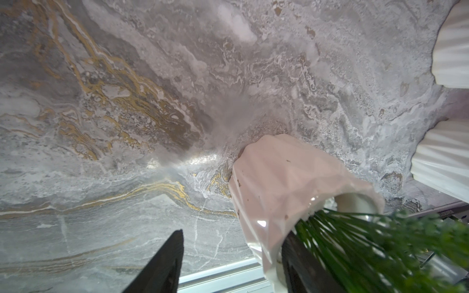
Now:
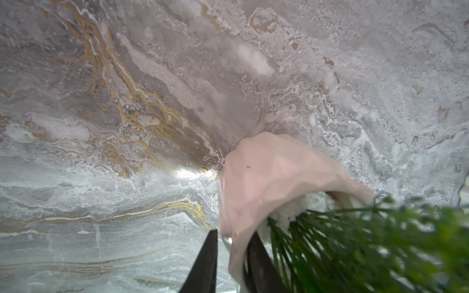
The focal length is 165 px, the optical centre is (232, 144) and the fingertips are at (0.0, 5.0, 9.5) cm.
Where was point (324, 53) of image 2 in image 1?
[306, 21]
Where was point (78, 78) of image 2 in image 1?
[14, 35]
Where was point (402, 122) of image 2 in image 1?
[372, 96]
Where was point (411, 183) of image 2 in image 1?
[376, 152]
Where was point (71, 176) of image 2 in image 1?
[19, 161]
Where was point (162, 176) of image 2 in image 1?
[137, 156]
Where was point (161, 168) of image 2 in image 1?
[135, 147]
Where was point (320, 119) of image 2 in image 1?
[301, 92]
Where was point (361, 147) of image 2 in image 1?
[337, 120]
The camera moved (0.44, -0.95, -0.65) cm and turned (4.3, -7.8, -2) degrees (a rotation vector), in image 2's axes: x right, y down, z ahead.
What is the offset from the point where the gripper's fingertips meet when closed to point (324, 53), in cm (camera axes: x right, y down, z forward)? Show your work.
In image 1: (306, 21)
Lens distortion: small, but non-square pixels can throw off triangulation
Depth by eye ~ 13.5 cm
Right of the camera ~ 7.5 cm
Down from the camera ~ -7.0 cm
From the fingertips = (right, down, depth) - fingertips = (7.5, -7.0, 13.5) - (0.0, 5.0, 9.5) = (7.5, -12.0, 4.0) cm
Between the fingers? no
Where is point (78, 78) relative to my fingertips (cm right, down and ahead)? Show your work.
In image 1: (14, 35)
Lens distortion: small
Without the rotation = (14, 35) rotated by (-4.3, 7.8, 2) degrees = (76, 60)
Shift in y = 60 - 78 = -18 px
Pixels from centre = 60 - 144 = -84 px
Depth = (focal length * move down - pixels from centre * move ahead) / shift = (165 * (-0.95) - (-84) * (-0.65)) / (-18) = (-156.75 - 54.6) / (-18) = -211.35 / (-18) = 11.7 cm
Right of the camera ~ -11.0 cm
Down from the camera ~ -4.4 cm
From the fingertips = (right, down, depth) - fingertips = (-11.0, -4.4, 11.7) - (0.0, 5.0, 9.5) = (-11.0, -9.4, 2.2) cm
Between the fingers? no
